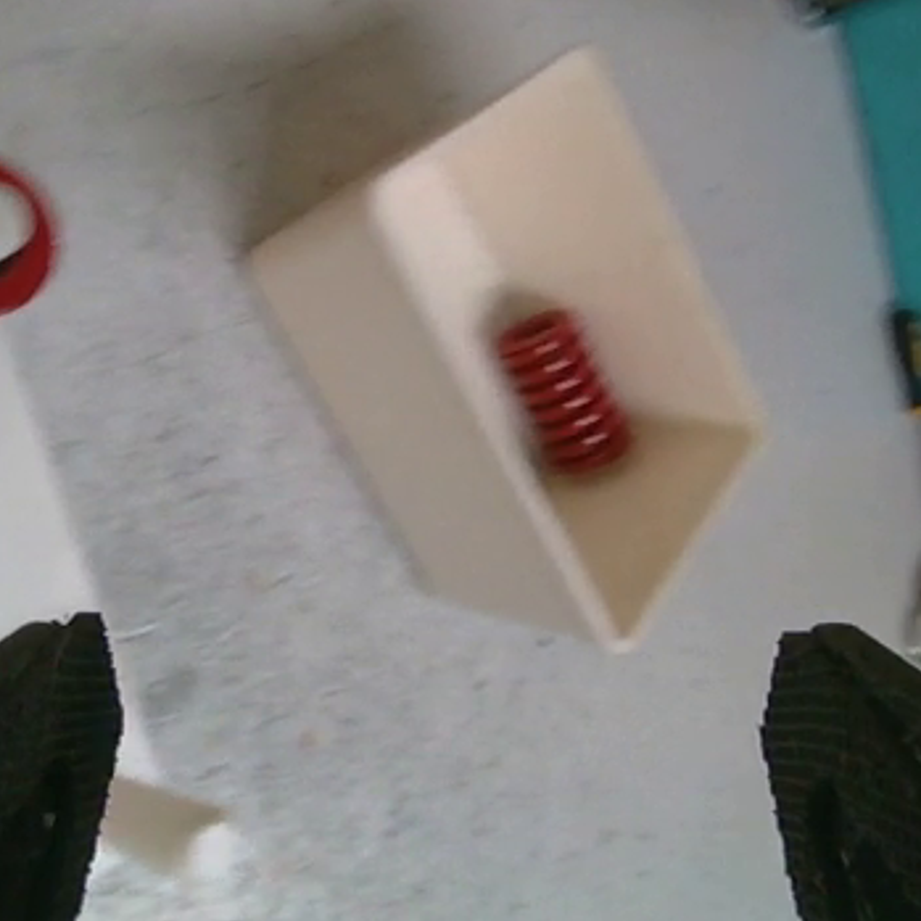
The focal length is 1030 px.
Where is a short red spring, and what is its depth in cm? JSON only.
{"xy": [579, 420], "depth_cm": 35.4}
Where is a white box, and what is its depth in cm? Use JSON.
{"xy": [531, 204], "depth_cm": 34.7}
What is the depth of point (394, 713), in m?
0.310
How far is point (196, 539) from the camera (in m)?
0.275
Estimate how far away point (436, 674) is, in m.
0.324
